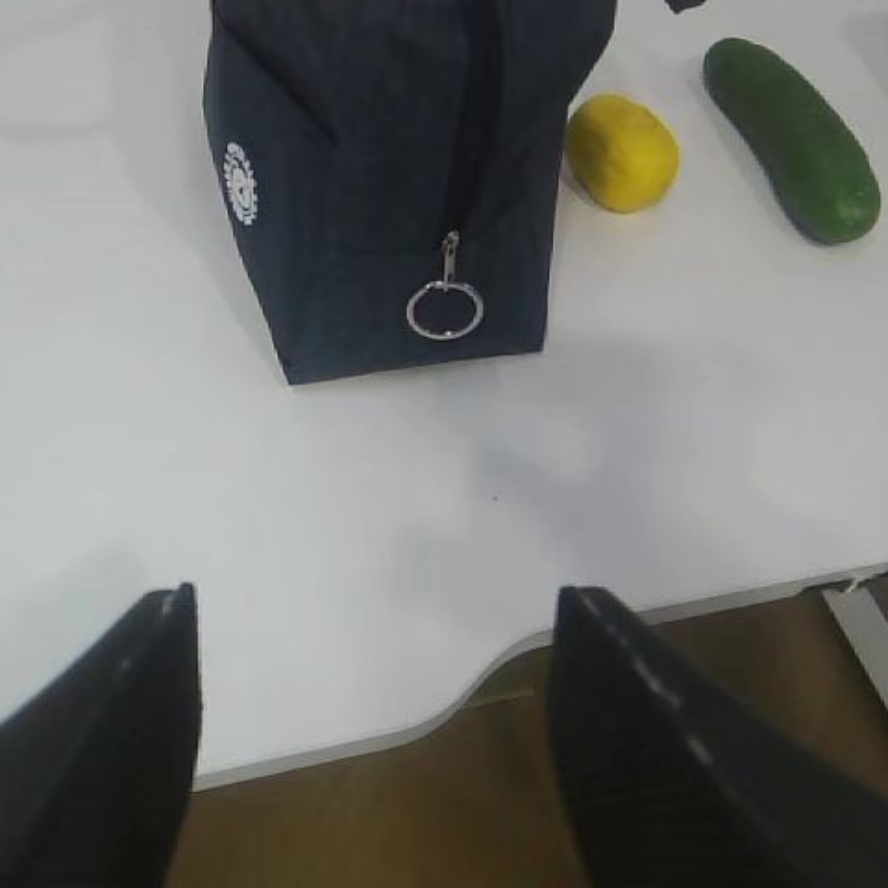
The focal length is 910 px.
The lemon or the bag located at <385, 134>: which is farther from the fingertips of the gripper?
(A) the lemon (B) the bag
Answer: A
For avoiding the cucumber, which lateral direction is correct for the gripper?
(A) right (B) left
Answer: B
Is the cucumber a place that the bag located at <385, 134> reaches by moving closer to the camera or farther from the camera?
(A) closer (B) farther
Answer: B
